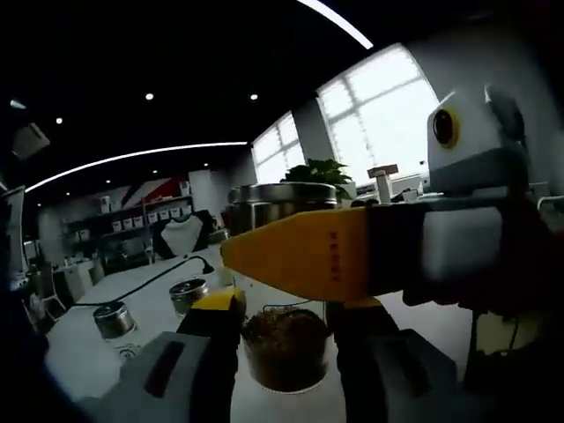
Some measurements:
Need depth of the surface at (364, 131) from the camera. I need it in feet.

about 7ft

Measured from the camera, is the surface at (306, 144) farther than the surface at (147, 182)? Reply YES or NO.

NO

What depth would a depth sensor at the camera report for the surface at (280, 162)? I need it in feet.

about 12ft

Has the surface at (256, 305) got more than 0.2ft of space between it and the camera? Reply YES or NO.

YES

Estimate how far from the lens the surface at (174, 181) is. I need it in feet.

about 15ft

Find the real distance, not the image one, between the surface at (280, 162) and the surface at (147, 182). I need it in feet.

about 12ft

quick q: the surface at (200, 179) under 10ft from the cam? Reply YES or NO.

NO

